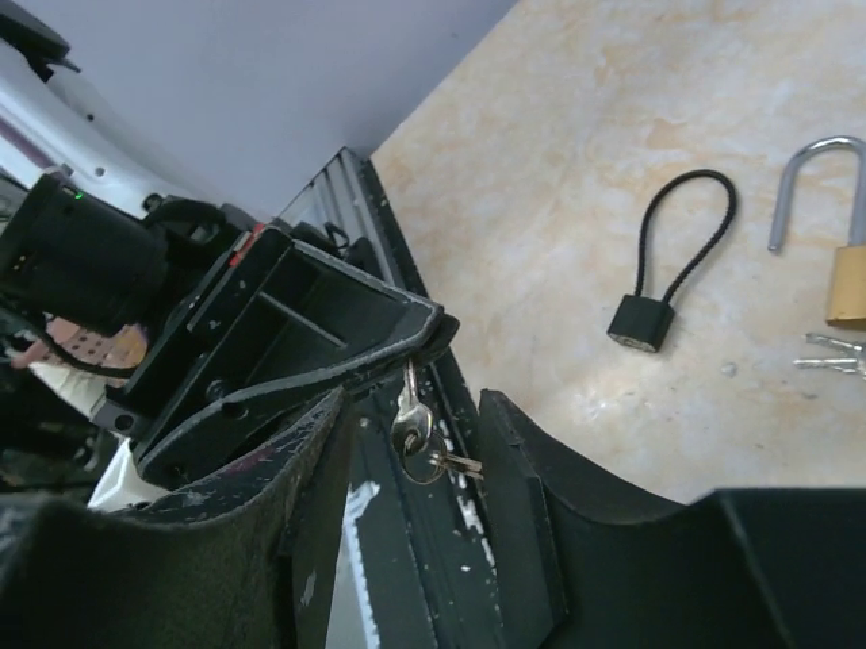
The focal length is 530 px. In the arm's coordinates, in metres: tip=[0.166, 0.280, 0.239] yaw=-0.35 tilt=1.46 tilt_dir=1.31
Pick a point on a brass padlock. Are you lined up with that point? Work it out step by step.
Brass padlock: at (846, 304)
Where the gripper would land if lowered vertically: (419, 400)
Error right in the picture ≈ 0.121 m
Error up in the picture ≈ 0.095 m
Picture right, in the arm's axes = (cos(yaw), sin(yaw)) = (cos(-0.35), sin(-0.35)) = (0.939, -0.343)
Picture up, in the arm's axes = (-sin(yaw), cos(yaw)) = (0.343, 0.939)
Move = error right · picture right + error up · picture up = 0.121 · (0.939, -0.343) + 0.095 · (0.343, 0.939) = (0.146, 0.048) m
New position = tip + move = (0.166, 0.280) + (0.146, 0.048) = (0.312, 0.328) m
Length of the move = √(0.146² + 0.048²) = 0.154 m
Lined up (within 0.02 m)? 0.154 ≥ 0.02, so no
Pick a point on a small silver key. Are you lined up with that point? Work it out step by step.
Small silver key: at (413, 422)
Where the gripper would land if lowered vertically: (419, 400)
Error right in the picture ≈ 0.000 m
Error up in the picture ≈ -0.008 m
Picture right, in the arm's axes = (cos(yaw), sin(yaw)) = (cos(-0.35), sin(-0.35)) = (0.939, -0.343)
Picture up, in the arm's axes = (-sin(yaw), cos(yaw)) = (0.343, 0.939)
Move = error right · picture right + error up · picture up = 0.000 · (0.939, -0.343) + (-0.008) · (0.343, 0.939) = (-0.003, -0.008) m
New position = tip + move = (0.166, 0.280) + (-0.003, -0.008) = (0.163, 0.272) m
Length of the move = √((-0.003)² + (-0.008)²) = 0.009 m
Lined up (within 0.02 m)? 0.009 < 0.02, so yes
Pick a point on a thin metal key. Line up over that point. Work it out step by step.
Thin metal key: at (853, 364)
Where the gripper would land if lowered vertically: (419, 400)
Error right in the picture ≈ 0.113 m
Error up in the picture ≈ 0.068 m
Picture right, in the arm's axes = (cos(yaw), sin(yaw)) = (cos(-0.35), sin(-0.35)) = (0.939, -0.343)
Picture up, in the arm's axes = (-sin(yaw), cos(yaw)) = (0.343, 0.939)
Move = error right · picture right + error up · picture up = 0.113 · (0.939, -0.343) + 0.068 · (0.343, 0.939) = (0.129, 0.025) m
New position = tip + move = (0.166, 0.280) + (0.129, 0.025) = (0.295, 0.305) m
Length of the move = √(0.129² + 0.025²) = 0.131 m
Lined up before the move (within 0.02 m)? 0.131 ≥ 0.02, so no
